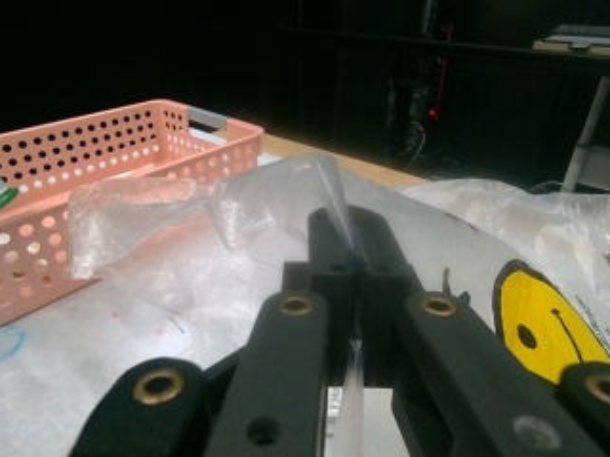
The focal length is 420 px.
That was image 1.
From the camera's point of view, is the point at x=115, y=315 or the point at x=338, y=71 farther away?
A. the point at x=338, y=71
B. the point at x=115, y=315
A.
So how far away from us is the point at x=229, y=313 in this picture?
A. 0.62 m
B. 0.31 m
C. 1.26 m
B.
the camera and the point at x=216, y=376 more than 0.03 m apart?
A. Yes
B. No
A.
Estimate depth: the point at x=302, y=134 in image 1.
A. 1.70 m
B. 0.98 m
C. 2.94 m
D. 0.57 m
A.
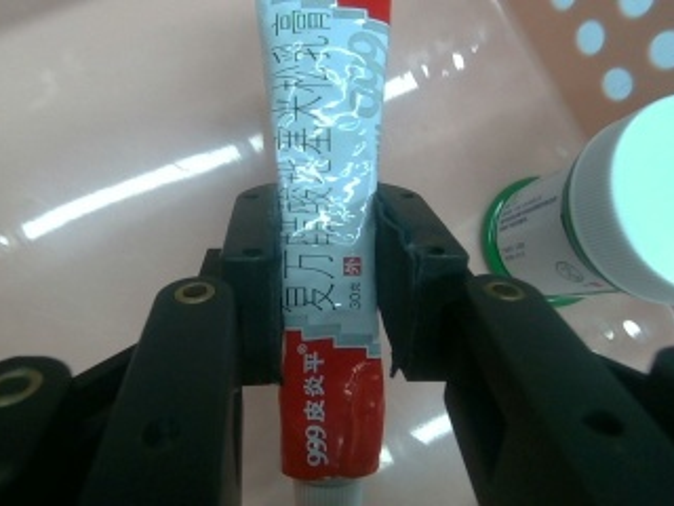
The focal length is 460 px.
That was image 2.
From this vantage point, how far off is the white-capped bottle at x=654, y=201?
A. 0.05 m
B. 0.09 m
B.
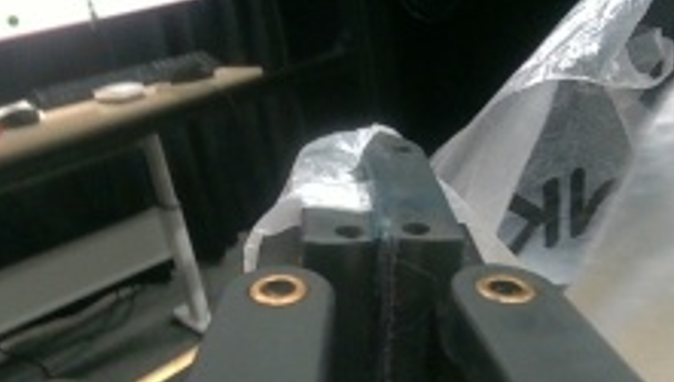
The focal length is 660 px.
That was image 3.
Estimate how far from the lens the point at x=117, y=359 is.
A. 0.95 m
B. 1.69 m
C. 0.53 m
B.
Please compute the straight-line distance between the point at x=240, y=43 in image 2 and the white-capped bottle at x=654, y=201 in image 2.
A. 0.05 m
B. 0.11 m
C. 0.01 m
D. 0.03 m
B.
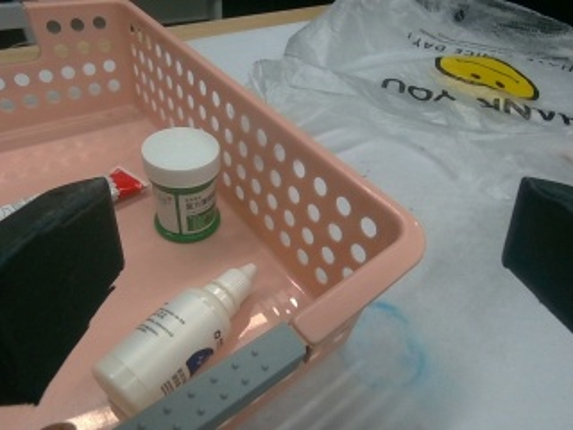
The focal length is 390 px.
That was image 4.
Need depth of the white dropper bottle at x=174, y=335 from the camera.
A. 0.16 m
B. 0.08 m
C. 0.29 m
A.
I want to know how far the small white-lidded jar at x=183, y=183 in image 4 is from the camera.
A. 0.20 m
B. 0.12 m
A.
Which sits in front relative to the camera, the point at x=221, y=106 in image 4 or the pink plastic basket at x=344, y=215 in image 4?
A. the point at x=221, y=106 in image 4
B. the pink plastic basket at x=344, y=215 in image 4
B.
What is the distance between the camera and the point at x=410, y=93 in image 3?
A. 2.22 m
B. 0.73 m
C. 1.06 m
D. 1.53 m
D.
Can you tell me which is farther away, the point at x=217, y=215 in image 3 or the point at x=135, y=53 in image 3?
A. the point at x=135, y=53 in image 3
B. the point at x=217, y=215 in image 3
B.
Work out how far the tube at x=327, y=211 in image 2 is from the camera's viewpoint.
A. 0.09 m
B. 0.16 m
A.
